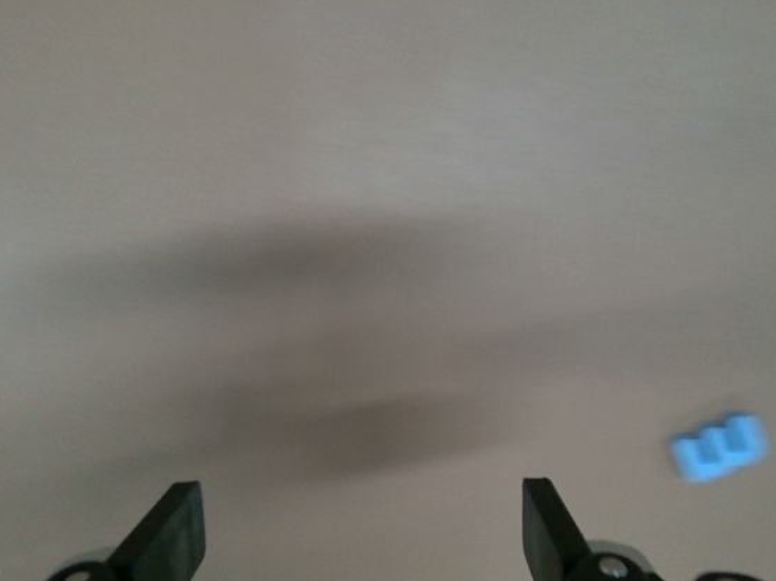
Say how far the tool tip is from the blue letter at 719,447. 19.2 cm
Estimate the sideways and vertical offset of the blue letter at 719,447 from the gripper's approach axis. right by 16.6 cm; down by 2.8 cm
